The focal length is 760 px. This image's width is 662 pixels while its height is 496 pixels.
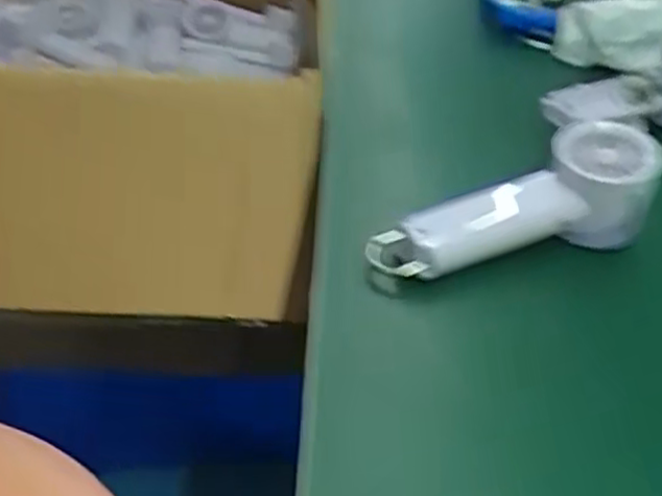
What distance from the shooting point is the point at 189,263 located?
1.031m

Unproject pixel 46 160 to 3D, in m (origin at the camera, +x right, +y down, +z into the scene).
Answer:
(-0.348, -0.107, 0.933)

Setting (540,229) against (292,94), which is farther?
(292,94)

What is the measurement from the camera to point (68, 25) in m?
1.031

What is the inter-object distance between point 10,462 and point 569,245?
34.3cm

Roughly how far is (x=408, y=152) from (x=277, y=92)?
0.554 feet

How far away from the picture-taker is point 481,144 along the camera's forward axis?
2.474ft

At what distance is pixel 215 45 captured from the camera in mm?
961

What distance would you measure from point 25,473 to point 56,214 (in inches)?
29.75

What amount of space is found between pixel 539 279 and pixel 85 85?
50.5 cm

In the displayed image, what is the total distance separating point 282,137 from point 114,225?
0.412 metres

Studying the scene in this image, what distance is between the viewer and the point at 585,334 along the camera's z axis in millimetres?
461

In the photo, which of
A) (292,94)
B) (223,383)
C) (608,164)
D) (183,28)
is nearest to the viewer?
(608,164)

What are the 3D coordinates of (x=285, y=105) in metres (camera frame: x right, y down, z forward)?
(-0.039, -0.122, 0.651)

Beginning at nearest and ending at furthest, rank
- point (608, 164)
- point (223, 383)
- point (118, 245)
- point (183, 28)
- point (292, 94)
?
point (608, 164), point (292, 94), point (223, 383), point (183, 28), point (118, 245)

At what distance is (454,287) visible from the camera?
1.543 ft

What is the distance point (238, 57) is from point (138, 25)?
0.146 meters

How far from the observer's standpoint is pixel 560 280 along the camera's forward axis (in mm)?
470

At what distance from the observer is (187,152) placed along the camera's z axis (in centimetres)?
83.1

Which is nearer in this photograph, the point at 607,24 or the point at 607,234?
the point at 607,234

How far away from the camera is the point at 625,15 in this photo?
2.317 feet

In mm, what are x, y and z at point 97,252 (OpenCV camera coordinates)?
(-327, 6, 1066)

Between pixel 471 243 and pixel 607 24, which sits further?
pixel 607 24
